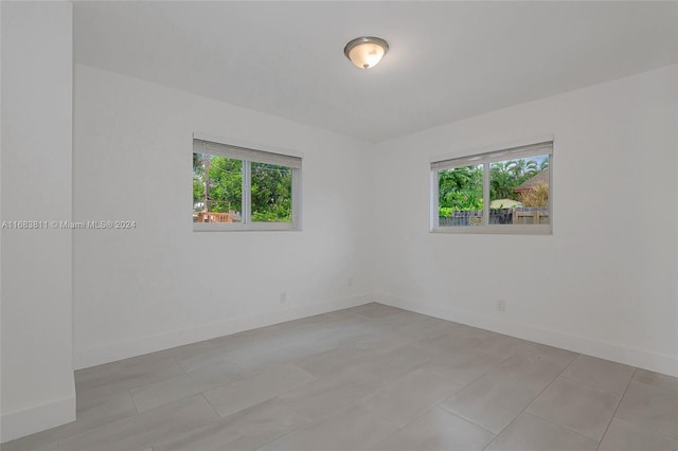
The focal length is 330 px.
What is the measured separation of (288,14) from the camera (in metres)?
2.02

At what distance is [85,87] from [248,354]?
2595mm

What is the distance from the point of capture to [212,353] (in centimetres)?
295

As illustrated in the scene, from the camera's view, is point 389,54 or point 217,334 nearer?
point 389,54

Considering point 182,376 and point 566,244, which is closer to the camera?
point 182,376

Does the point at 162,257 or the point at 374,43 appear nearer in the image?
the point at 374,43

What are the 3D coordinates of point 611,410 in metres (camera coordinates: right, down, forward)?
(1.70, 1.15, 2.05)

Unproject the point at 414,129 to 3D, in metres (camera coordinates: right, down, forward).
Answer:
(0.99, -1.26, 4.31)

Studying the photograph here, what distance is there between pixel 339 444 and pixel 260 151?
9.82 feet

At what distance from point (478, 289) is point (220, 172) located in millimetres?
3146

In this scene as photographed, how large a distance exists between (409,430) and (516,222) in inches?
102

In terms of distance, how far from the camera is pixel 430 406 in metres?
2.09

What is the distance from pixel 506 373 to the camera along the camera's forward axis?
2.56 m

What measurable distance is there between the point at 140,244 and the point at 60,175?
3.78ft

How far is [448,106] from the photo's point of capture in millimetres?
3492

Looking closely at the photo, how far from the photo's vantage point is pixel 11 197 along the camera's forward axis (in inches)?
69.4

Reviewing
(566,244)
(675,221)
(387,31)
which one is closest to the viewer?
(387,31)

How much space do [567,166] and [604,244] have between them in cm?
77

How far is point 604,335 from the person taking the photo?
2889 millimetres

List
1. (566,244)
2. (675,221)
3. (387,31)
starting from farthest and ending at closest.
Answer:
(566,244)
(675,221)
(387,31)

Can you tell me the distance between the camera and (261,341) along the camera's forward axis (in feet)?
10.7

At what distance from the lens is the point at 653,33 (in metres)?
2.18

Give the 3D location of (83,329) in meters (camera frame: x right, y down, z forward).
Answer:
(-2.06, 0.84, 2.66)
